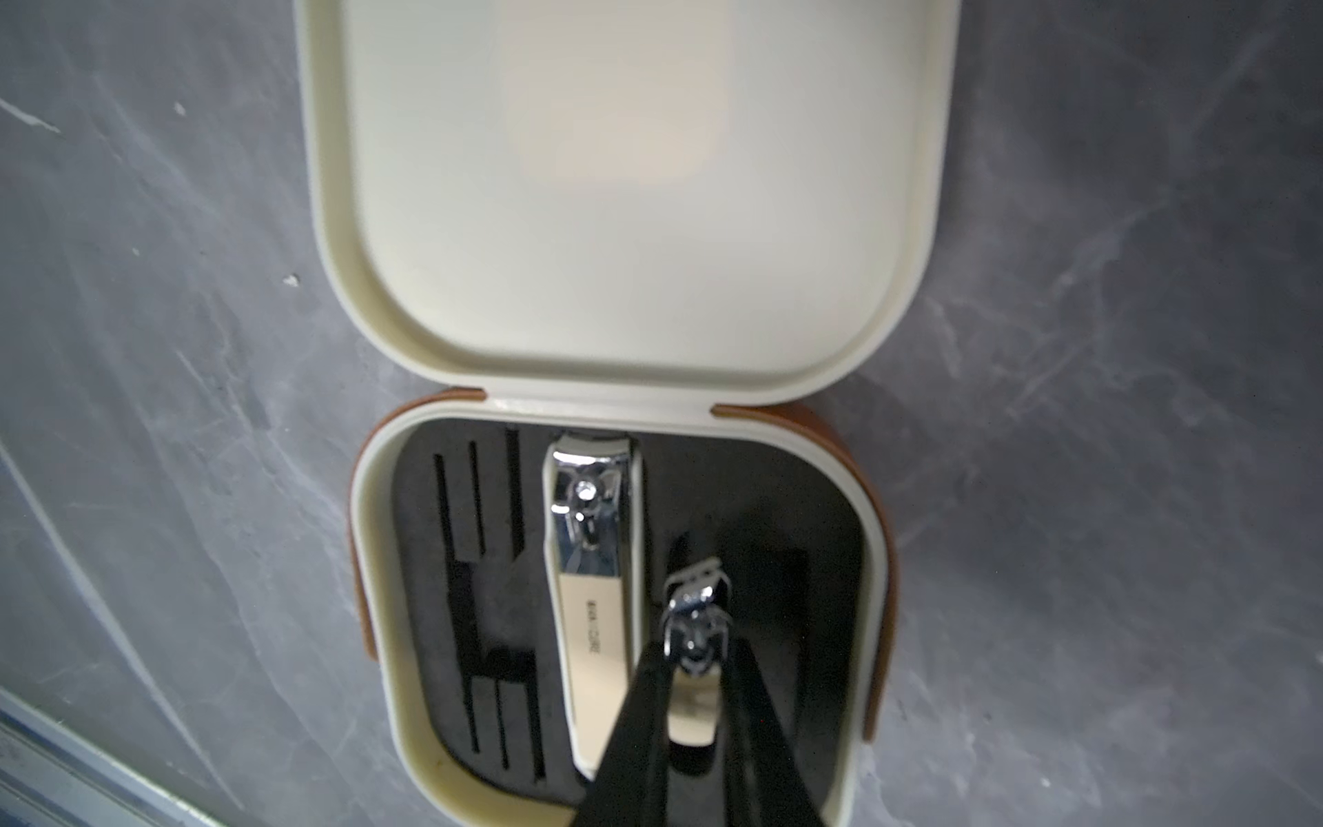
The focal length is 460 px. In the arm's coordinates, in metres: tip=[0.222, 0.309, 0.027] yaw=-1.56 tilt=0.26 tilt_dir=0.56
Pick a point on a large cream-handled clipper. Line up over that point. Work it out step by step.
Large cream-handled clipper: pixel (590, 573)
Going straight down, the gripper lands at: (674, 671)
Error right in the image ~ -0.018 m
Error up in the image ~ 0.018 m
Image right, in the arm's axes = (cos(yaw), sin(yaw)) = (cos(-1.56), sin(-1.56)) = (0.011, -1.000)
Image up, in the arm's axes = (-sin(yaw), cos(yaw)) = (1.000, 0.011)
Move = error right * image right + error up * image up = -0.018 * (0.011, -1.000) + 0.018 * (1.000, 0.011) = (0.018, 0.018) m
Goal = tip + move = (0.222, 0.309) + (0.018, 0.018) = (0.240, 0.327) m
Length of the move = sqrt(0.018**2 + 0.018**2) = 0.025 m
Lined up before moving (within 0.02 m)? 0.025 >= 0.02, so no
